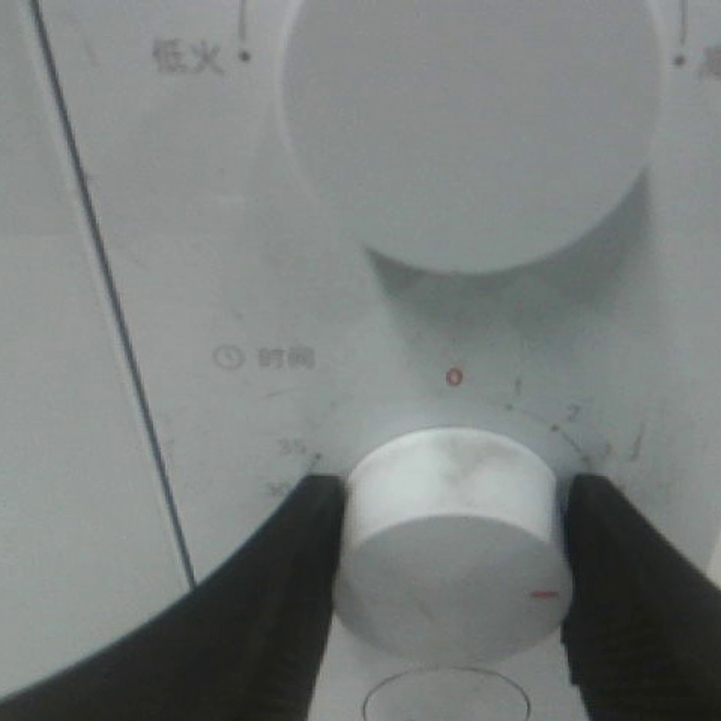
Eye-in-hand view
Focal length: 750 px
> Tell me if the timer knob at <451, 577> would slide into a 2 centimeters opening without touching the sides.
No
> How far off is the timer knob at <451, 577> from whoever took this picture, in cm?
The timer knob at <451, 577> sits about 10.8 centimeters away.
